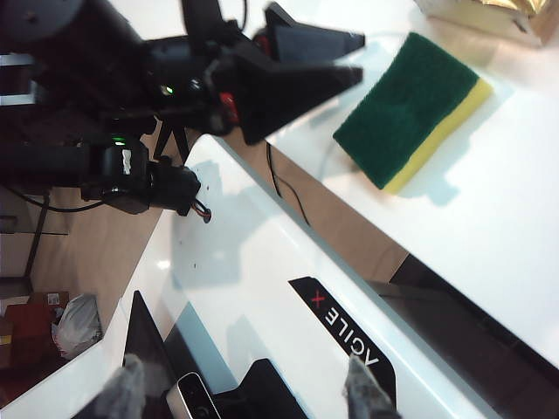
Operator: how much further is point (75, 224) than point (158, 93) from the cam
In centimetres, please. Digits only.
Robot: 317.6
Operator: Looking at this photo, what's the depth of point (89, 234)? In centimetres, please. Digits only.
Robot: 317.7
Operator: How far would I have to move to get from point (333, 129) to point (347, 190) in a straight line? In centimetres, please. Digits only.
Robot: 6.4
Operator: depth from camera for point (347, 190)
In centimetres, please. Digits only.
Robot: 36.0
Operator: What distance separates point (493, 106) from the camera? In centimetres, please. Digits only.
Robot: 27.7
Operator: What's the distance from my viewpoint to point (265, 372)? In centimetres, please. Digits only.
Robot: 40.3
Operator: Point (333, 129) closer than 69 cm to the lens?
Robot: Yep.
Operator: Please give distance of point (493, 106) from point (265, 372). In centimetres, please. Digits only.
Robot: 31.5
